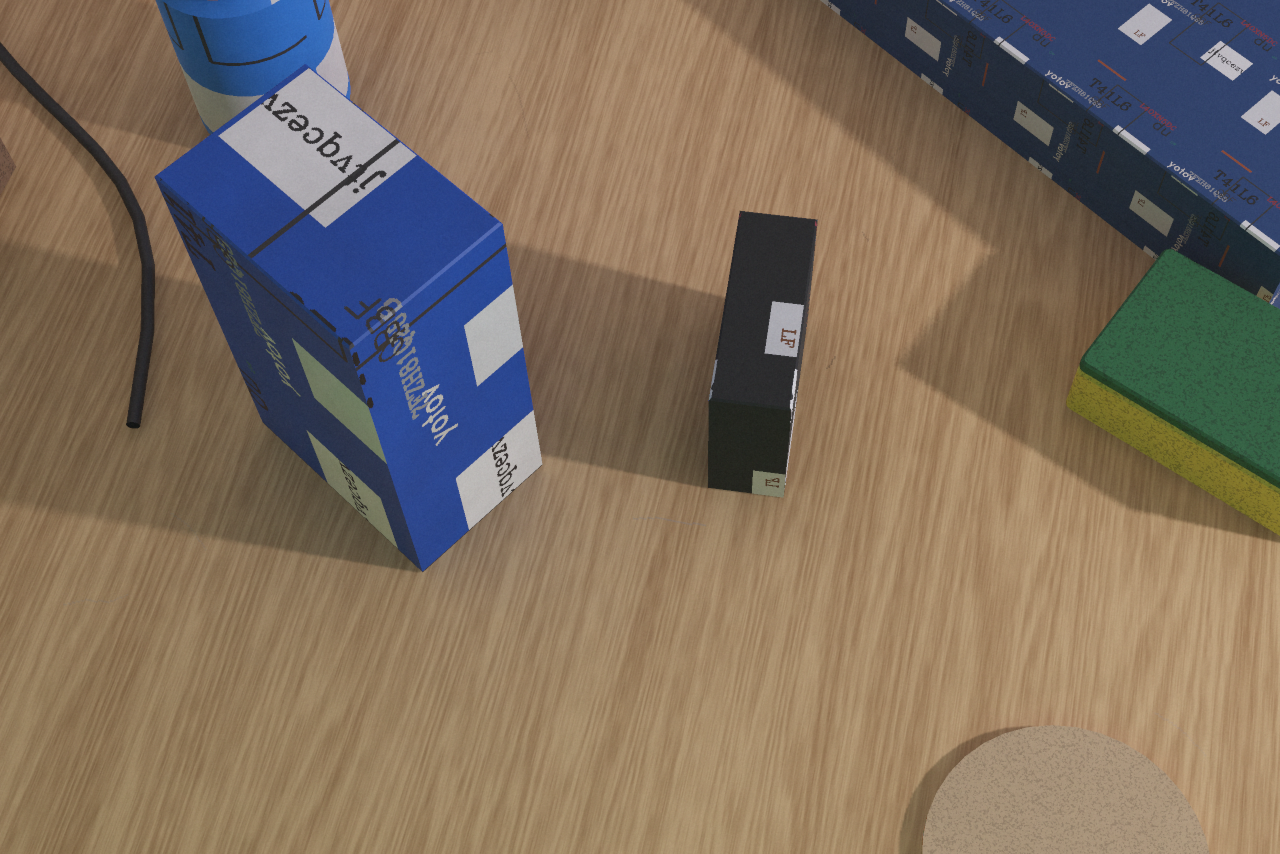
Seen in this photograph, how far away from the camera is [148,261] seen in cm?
72.1

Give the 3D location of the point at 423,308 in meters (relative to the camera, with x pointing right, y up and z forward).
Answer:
(-0.065, 0.036, 0.534)

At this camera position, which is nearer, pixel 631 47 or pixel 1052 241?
pixel 1052 241

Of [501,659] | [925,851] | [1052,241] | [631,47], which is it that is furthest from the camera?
[631,47]

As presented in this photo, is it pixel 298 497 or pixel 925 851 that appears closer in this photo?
pixel 925 851

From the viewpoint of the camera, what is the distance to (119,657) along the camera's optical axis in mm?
643

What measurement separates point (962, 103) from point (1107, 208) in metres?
0.079

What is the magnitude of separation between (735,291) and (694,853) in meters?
0.197

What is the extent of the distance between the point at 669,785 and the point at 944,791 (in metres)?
0.094

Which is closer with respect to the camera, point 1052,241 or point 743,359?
point 743,359

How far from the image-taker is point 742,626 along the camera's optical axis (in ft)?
2.105

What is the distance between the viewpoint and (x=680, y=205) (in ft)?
2.407

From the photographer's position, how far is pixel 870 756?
61.6cm

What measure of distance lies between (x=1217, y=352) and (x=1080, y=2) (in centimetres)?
16.1

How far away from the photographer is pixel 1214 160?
26.51 inches

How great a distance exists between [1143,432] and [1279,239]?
0.286ft

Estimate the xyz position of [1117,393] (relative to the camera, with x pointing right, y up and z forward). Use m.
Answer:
(0.176, 0.012, 0.653)

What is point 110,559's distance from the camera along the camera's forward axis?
662 millimetres

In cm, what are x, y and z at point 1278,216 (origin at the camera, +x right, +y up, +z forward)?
(23.9, 7.9, 66.0)

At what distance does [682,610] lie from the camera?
0.645 metres

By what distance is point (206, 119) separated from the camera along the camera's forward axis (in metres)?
0.739

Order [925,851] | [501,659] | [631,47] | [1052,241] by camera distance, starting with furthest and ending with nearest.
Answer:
[631,47] > [1052,241] > [501,659] > [925,851]

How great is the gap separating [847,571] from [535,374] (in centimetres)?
14.6
